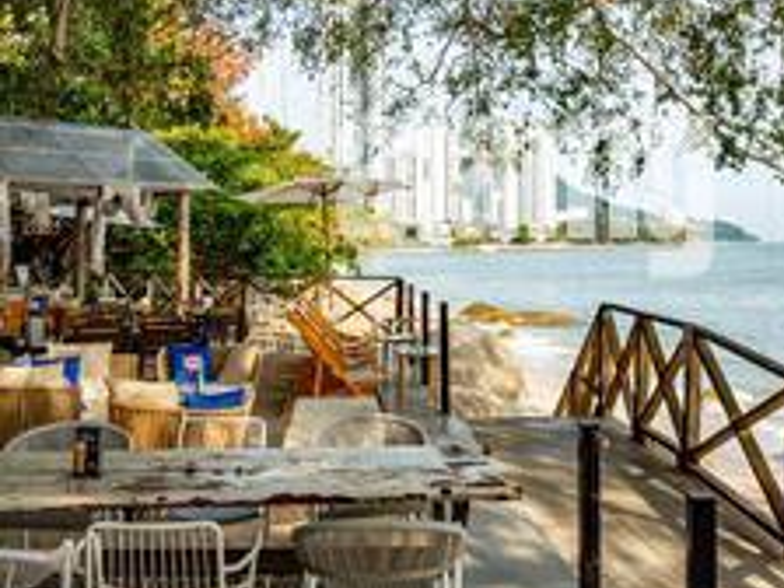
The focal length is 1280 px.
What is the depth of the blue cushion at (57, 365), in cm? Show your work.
Endpoints: (14, 368), (83, 368)
Actual span ≈ 37.0 cm
Apparent span = 83 − 14 = 69 px
Distance = focal length × actual span ÷ apparent span = 1280 × 37.0 ÷ 69 = 686.4 cm
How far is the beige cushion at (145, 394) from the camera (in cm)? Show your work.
Endpoints: (110, 393), (180, 396)
Actual span ≈ 33.6 cm
Apparent span = √((180 − 110)² + (396 − 393)²) = 70 px
Distance = focal length × actual span ÷ apparent span = 1280 × 33.6 ÷ 70 = 614.4 cm
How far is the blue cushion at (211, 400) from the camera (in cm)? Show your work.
Endpoints: (181, 397), (250, 397)
Actual span ≈ 32.8 cm
Apparent span = 250 − 181 = 69 px
Distance = focal length × actual span ÷ apparent span = 1280 × 32.8 ÷ 69 = 608.5 cm
